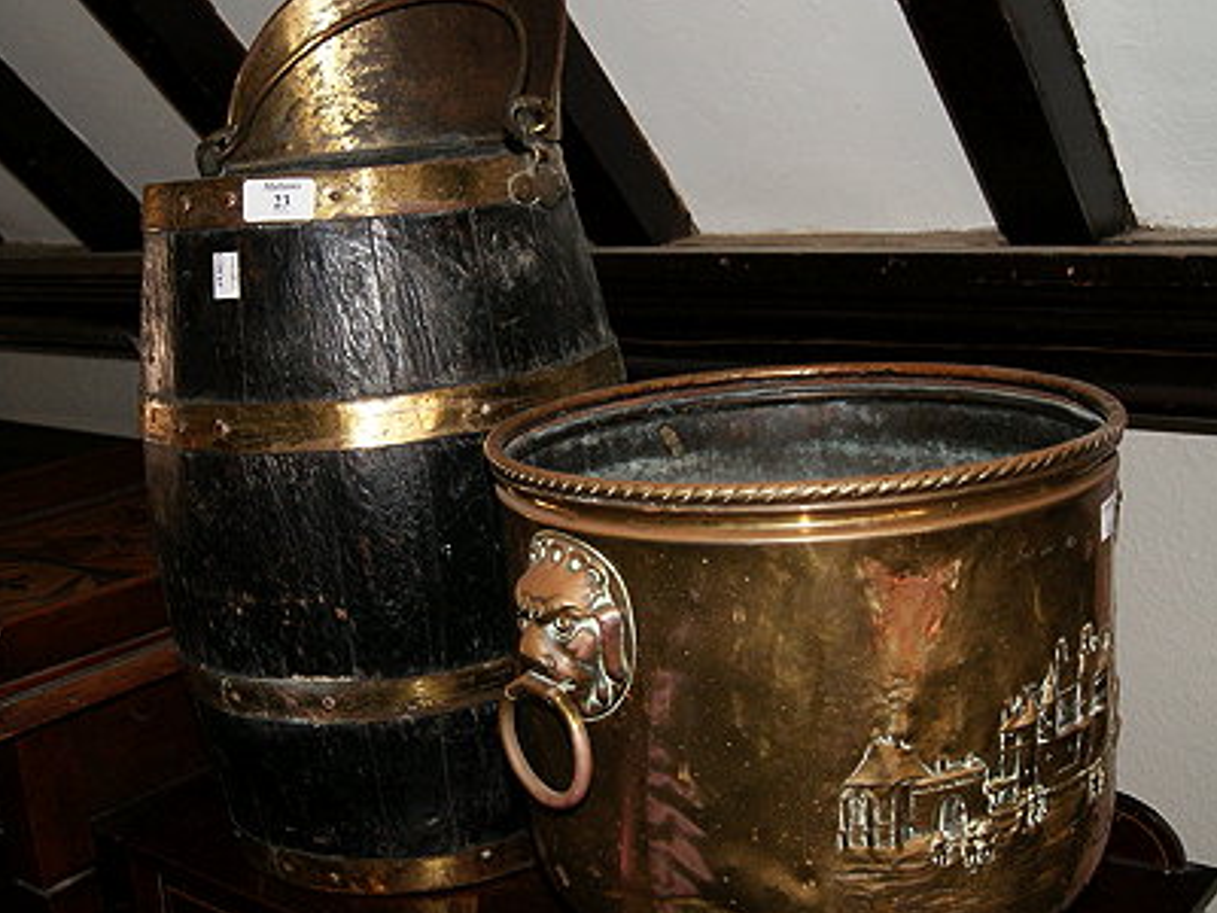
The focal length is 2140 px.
How far is the domed brass lid from me, looking through this camera? Roughly is fine. -> The domed brass lid sits about 1.5 meters away.
I'd like to know the distance between the rolled brass rim at pixel (813, 485) and the brass band on bucket at pixel (369, 415). Roughly is fine. -> They're about 0.4 meters apart.
Find the distance between the rolled brass rim at pixel (813, 485) and the camera. Roughly is fine. -> The depth is 1.0 meters.
Could you estimate how far the brass bound fire bucket at pixel (369, 403) is from the camera? Roughly is fine. -> Somewhere near 1.3 meters.
Given the brass band on bucket at pixel (369, 415) and the brass coal bucket at pixel (816, 689), return the one closer to the camera. -> The brass coal bucket is in front.
Give me the direct distance from the brass bound fire bucket at pixel (369, 403) to the domed brass lid at pixel (403, 59). Roughly is fine. -> The distance is about 0.3 meters.
Point (1005, 896) is how far from the camera? Roughly is fine. -> It's roughly 1.1 meters from the lens.
depth from camera for point (272, 826)
Roughly is fine. -> Somewhere near 1.4 meters.
